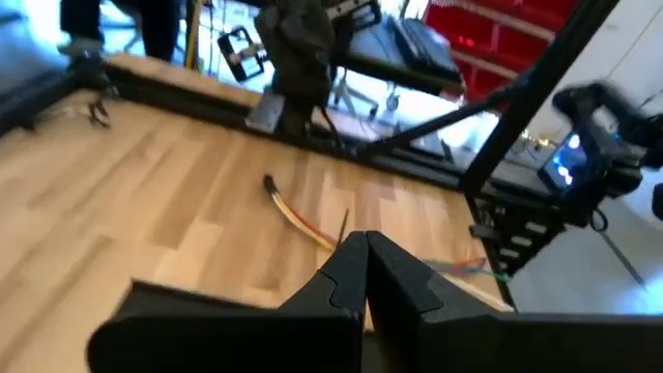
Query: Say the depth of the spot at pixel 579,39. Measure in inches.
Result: 18.7 inches
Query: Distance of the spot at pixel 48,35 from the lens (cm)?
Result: 218.3 centimeters
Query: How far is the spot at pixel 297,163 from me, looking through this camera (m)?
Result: 0.583 meters
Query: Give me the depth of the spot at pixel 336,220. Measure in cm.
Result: 50.3 centimeters
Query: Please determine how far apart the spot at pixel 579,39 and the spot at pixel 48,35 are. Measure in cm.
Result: 292.4 centimeters
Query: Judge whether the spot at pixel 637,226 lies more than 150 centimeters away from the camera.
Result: yep
